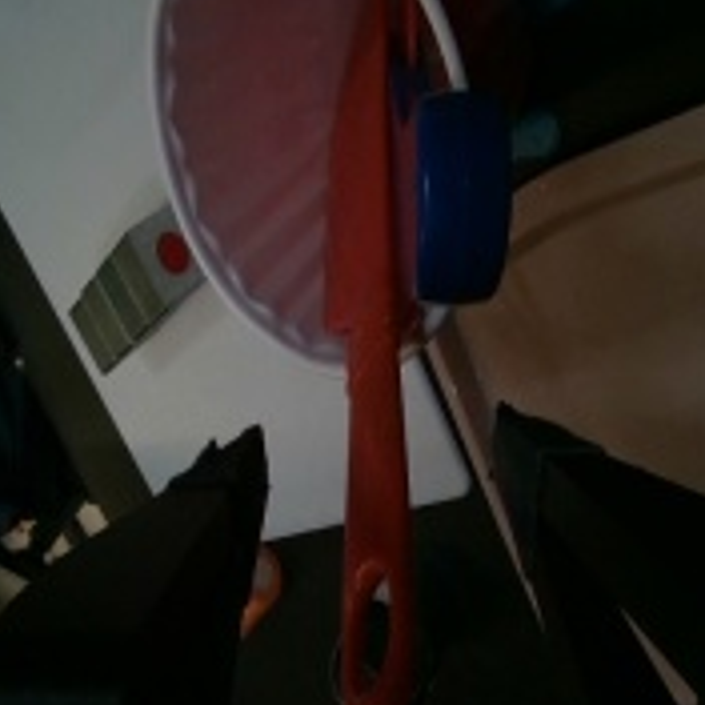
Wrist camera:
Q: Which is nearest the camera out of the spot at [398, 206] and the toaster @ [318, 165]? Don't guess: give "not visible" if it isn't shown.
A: not visible
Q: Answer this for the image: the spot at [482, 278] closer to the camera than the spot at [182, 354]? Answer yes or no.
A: Yes
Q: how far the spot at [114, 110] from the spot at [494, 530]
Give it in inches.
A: 10.7 inches
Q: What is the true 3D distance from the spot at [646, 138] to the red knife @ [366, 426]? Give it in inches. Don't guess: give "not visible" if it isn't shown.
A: 5.4 inches
